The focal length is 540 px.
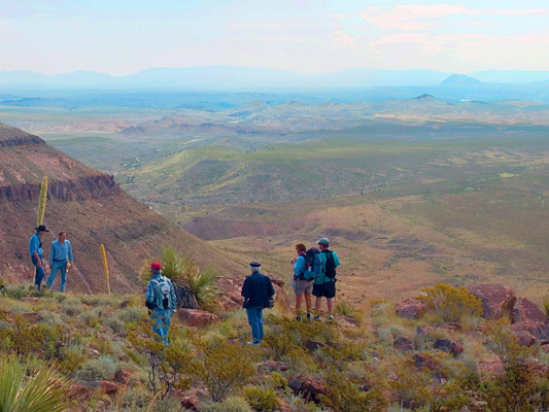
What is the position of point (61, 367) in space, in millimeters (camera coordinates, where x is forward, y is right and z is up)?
(6429, -2530, -1913)

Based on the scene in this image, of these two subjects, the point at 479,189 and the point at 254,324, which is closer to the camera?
the point at 254,324

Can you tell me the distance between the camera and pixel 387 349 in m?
9.51

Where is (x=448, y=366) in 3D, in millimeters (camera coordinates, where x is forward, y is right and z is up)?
(8202, 2608, -2401)

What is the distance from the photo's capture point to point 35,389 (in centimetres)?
401

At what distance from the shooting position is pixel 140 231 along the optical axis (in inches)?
1170

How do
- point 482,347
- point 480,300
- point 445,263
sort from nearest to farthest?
point 482,347
point 480,300
point 445,263

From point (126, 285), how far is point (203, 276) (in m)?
13.9

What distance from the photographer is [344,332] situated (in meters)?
9.98

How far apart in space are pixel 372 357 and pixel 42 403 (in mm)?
5999

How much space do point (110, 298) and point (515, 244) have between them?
39.2 metres

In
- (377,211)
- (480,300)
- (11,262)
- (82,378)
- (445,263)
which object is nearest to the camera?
(82,378)

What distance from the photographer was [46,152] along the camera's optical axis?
32869 millimetres

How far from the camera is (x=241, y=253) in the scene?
3916cm

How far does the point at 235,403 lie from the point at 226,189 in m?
69.6

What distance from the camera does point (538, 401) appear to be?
6891mm

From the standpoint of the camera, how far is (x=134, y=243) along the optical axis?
93.0ft

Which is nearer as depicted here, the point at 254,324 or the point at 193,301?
the point at 254,324

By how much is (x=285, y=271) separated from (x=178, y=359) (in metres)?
28.2

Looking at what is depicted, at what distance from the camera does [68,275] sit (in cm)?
2271

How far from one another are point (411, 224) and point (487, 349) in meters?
42.8

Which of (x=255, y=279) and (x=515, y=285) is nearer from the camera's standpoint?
(x=255, y=279)

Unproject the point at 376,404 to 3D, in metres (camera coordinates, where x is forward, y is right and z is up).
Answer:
(6.29, 1.17, -2.29)
